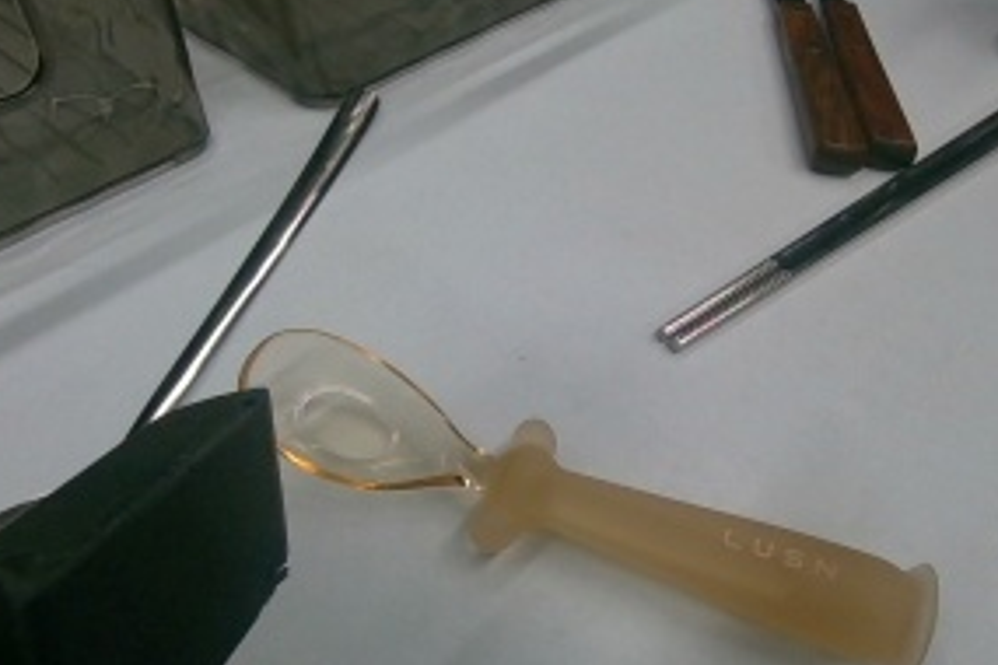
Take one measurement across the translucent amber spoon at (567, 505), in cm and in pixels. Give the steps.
Real size: about 14.0 cm
Edge pixels: (243, 378), (925, 645)
Apparent size = sqrt((925 - 243)^2 + (645 - 378)^2) = 732 px
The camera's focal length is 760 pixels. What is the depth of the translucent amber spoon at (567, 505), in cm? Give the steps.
Depth = focal length * real size / apparent size = 760 * 14.0 / 732 = 14.5 cm
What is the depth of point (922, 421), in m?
0.17
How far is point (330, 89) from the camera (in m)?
0.22
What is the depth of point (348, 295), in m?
0.18
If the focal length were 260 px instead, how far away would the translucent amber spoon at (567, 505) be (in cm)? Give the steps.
Depth = focal length * real size / apparent size = 260 * 14.0 / 732 = 5.0 cm
